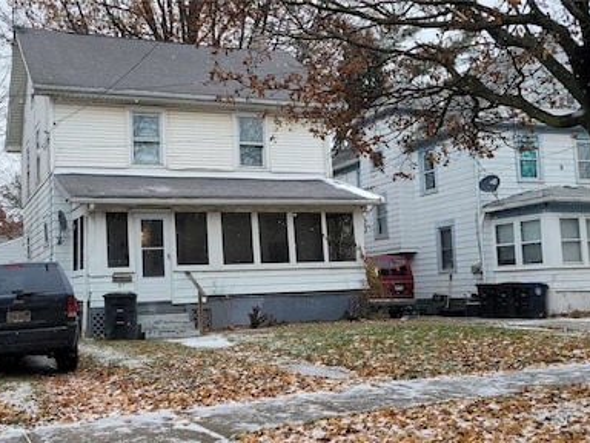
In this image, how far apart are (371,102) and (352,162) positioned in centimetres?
1791

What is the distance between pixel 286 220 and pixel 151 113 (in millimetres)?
4374

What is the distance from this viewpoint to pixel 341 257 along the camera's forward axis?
19.7 m

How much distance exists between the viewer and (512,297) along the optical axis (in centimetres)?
2024

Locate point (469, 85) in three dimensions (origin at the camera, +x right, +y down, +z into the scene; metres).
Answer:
(1.82, -1.43, 8.17)

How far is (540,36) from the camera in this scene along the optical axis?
8.24 meters

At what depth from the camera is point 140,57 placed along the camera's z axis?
20.6m

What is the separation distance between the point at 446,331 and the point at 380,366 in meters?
4.67

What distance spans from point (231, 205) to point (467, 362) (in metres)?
8.48

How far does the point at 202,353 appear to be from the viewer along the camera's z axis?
504 inches

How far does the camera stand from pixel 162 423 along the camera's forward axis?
7.05m

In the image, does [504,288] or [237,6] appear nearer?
[237,6]

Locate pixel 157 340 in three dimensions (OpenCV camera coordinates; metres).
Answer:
(-2.83, 2.45, 15.45)

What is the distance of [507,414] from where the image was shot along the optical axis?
7.06 meters

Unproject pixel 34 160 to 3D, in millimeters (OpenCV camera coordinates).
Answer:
(-7361, -1720, 20943)

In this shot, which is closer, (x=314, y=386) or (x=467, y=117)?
(x=314, y=386)

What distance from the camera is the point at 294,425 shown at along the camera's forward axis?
22.5ft

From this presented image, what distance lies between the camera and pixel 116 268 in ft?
55.7

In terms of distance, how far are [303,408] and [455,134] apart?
4.17 meters

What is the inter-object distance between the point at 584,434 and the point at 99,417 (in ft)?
14.4

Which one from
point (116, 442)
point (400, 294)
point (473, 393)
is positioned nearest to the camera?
point (116, 442)

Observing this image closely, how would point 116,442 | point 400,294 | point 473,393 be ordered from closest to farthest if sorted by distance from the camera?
1. point 116,442
2. point 473,393
3. point 400,294

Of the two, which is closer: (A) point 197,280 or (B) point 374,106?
(B) point 374,106
